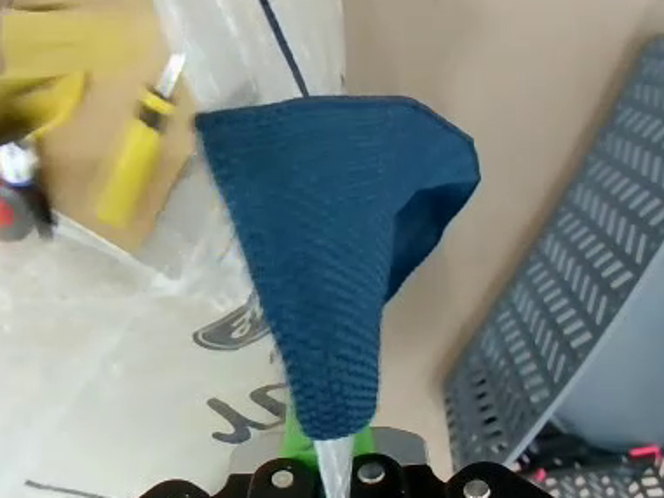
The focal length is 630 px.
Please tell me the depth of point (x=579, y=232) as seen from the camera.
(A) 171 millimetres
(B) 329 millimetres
(B) 329 millimetres
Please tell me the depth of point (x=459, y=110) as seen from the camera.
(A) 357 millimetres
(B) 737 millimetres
(A) 357 millimetres
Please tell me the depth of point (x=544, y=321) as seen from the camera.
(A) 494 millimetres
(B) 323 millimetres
(B) 323 millimetres
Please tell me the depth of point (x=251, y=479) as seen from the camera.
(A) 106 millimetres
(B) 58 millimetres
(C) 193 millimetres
(A) 106 millimetres
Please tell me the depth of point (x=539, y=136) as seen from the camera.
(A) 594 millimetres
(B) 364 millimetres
(B) 364 millimetres
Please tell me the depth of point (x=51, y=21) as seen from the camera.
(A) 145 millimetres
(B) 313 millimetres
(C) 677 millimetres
(B) 313 millimetres
